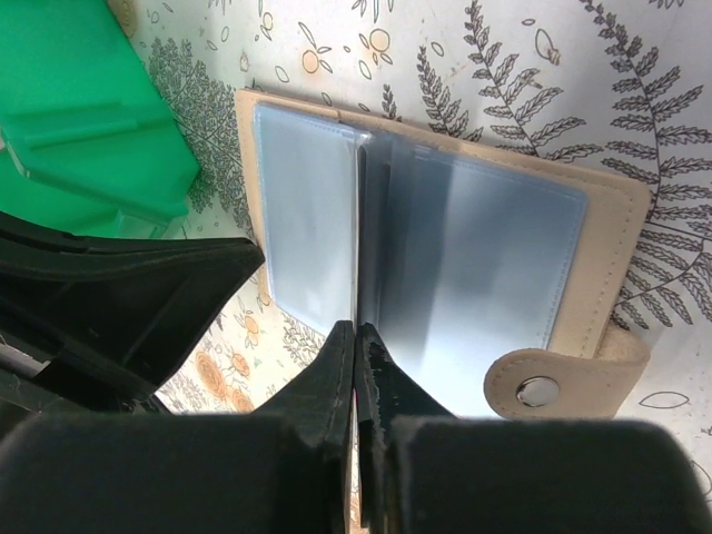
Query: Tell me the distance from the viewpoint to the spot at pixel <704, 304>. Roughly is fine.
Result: approximately 11 cm
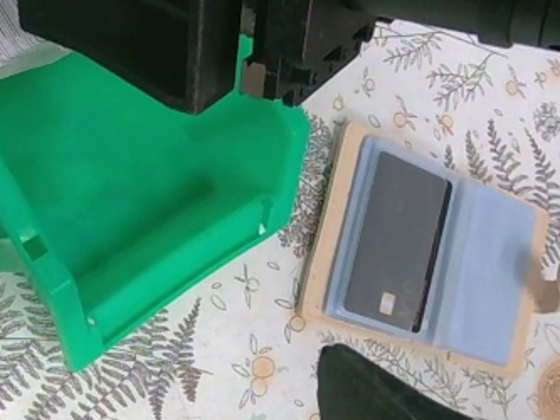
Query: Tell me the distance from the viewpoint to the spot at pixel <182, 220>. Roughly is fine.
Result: approximately 32 cm
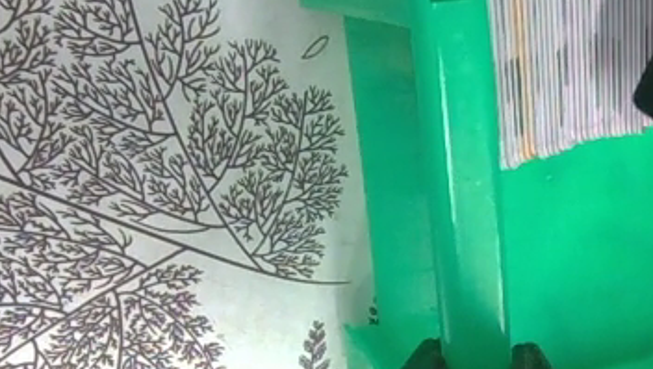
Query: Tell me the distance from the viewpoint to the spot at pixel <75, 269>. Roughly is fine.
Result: approximately 18 cm
